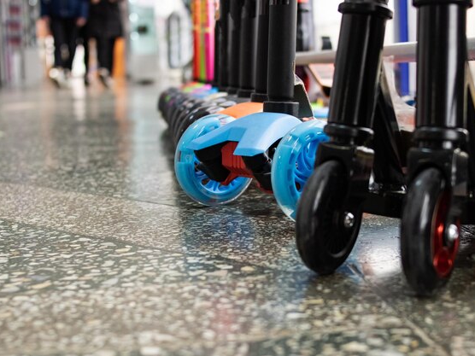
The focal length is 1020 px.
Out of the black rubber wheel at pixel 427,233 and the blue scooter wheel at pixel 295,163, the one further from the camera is the blue scooter wheel.
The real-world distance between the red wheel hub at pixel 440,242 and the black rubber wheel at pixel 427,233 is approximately 0.041 m.
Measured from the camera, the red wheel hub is 0.981 m away.
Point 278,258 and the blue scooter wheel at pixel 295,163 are 0.111 m apart.
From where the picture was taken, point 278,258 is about 1.121 m away.
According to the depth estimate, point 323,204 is 0.995 m from the camera.
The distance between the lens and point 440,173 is 0.966 m.
